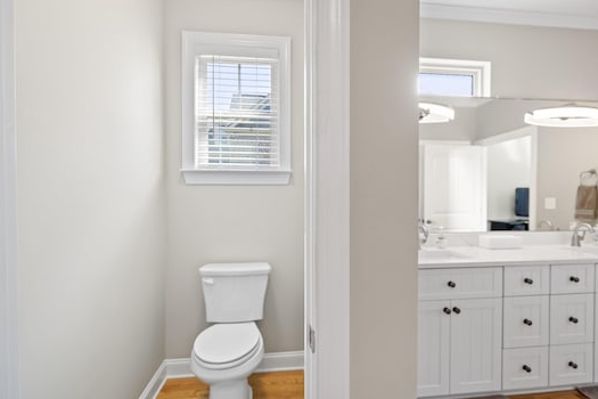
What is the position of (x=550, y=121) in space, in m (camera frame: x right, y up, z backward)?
(1.90, 0.59, -2.48)

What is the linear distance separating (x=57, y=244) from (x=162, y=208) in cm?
104

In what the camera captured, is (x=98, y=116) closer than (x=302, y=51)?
Yes

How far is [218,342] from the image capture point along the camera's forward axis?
180 centimetres

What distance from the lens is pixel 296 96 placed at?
2.34 m

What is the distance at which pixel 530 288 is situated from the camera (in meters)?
1.94

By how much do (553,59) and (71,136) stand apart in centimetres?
312

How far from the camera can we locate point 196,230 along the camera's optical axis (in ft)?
7.57

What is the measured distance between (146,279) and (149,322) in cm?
27

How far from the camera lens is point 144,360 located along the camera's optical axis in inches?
76.2

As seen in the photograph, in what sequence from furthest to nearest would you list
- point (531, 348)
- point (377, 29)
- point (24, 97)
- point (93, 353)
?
point (531, 348) > point (93, 353) > point (24, 97) > point (377, 29)

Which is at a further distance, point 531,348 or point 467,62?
point 467,62

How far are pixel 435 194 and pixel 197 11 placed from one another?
6.70 ft

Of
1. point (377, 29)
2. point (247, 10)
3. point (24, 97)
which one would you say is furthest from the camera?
point (247, 10)

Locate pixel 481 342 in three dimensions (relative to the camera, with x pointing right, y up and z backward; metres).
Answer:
(1.06, -0.83, -1.92)

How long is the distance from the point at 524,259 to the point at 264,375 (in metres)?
1.81

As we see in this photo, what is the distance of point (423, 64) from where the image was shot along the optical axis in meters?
2.40

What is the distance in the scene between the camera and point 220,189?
2316mm

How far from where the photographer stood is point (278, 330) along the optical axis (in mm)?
2364

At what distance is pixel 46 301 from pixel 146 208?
0.89 m

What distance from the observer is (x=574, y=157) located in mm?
2482

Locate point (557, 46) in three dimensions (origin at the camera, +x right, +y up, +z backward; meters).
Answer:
(1.95, 1.15, -2.49)

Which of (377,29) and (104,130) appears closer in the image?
(377,29)
